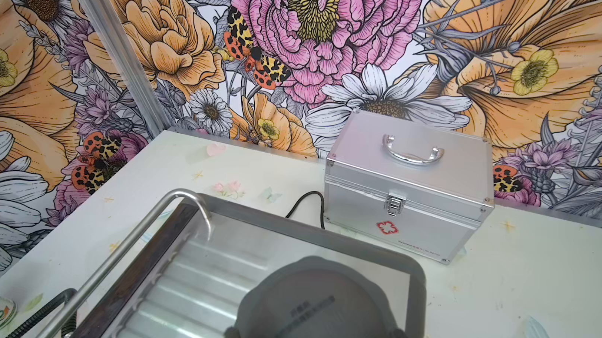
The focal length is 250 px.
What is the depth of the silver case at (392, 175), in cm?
36.9
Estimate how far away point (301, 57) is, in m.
0.508
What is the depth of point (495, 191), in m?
0.585
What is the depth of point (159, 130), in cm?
74.1
